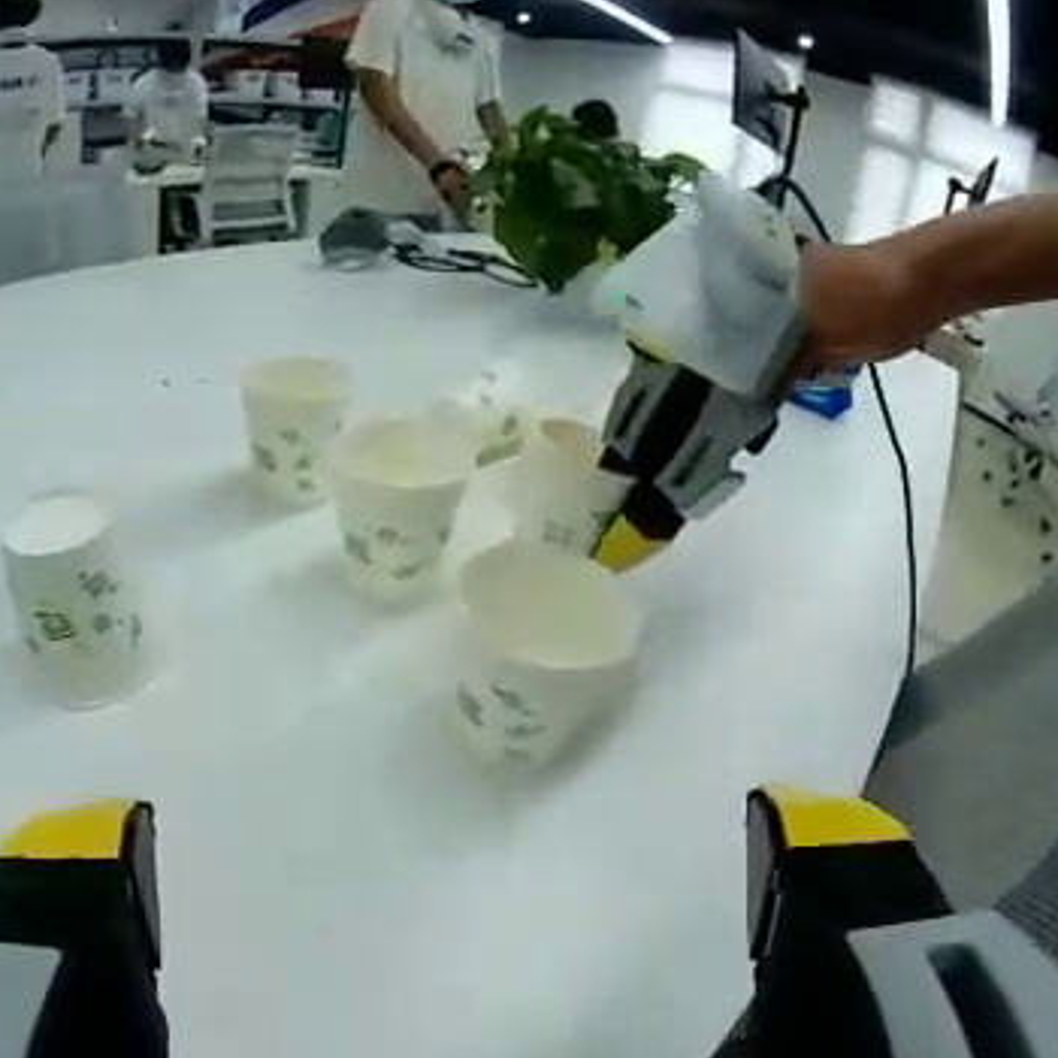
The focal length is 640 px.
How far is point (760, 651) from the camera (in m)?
0.359
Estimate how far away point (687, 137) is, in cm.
483.0
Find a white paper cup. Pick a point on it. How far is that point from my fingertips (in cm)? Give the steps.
Where the fingertips would meet: pixel (437, 756), depth ≈ 12.4 cm
White paper cup: pixel (294, 394), depth ≈ 40.2 cm
Forward = object depth - fingertip depth = 40.2 - 12.4 = 27.8 cm
Right of the fingertips ≈ -9.8 cm
Down from the fingertips ≈ -12.5 cm
Straight-line distance = √(forward² + right² + down²) = √(27.8² + (-9.8)² + (-12.5)²) = 32.0 cm
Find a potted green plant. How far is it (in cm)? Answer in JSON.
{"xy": [575, 204], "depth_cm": 73.6}
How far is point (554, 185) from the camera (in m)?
0.738
